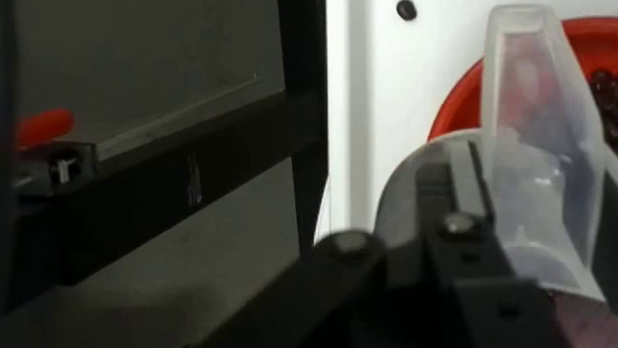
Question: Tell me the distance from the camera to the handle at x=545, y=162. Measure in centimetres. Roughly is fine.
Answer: 15 centimeters

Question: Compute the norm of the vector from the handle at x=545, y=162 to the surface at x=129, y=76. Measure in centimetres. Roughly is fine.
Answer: 134 centimeters

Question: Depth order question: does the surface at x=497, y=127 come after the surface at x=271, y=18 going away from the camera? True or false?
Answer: false

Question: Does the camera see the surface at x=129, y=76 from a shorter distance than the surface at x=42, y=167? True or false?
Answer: false

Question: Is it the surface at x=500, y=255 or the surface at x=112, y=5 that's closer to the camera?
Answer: the surface at x=500, y=255

